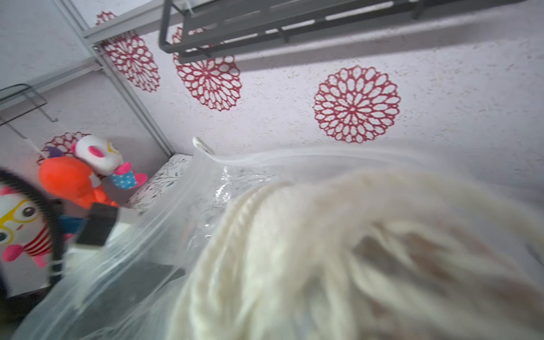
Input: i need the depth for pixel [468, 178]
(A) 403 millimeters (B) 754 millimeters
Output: A
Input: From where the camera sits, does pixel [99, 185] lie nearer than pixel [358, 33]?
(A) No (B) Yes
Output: A
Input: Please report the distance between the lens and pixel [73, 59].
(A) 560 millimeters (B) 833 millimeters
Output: A
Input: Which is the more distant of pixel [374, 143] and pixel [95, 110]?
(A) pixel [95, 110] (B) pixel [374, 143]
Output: A
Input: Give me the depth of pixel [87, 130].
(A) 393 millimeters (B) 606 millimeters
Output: B
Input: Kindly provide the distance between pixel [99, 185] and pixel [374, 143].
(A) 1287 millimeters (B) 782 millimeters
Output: B
